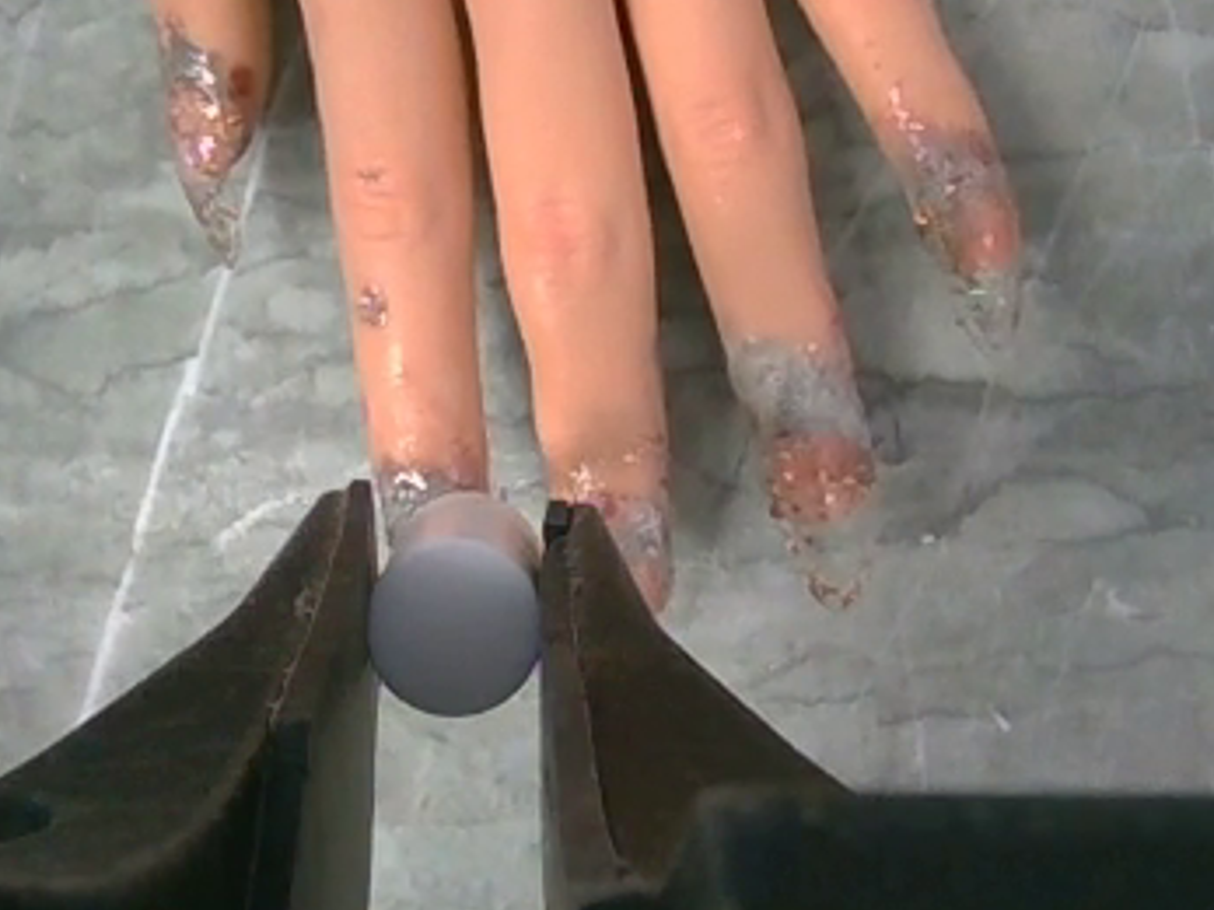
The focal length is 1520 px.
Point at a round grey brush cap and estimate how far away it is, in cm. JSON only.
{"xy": [456, 628], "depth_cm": 12.8}
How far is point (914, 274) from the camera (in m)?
0.185
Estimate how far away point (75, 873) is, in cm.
6.0
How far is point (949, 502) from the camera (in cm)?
18.9
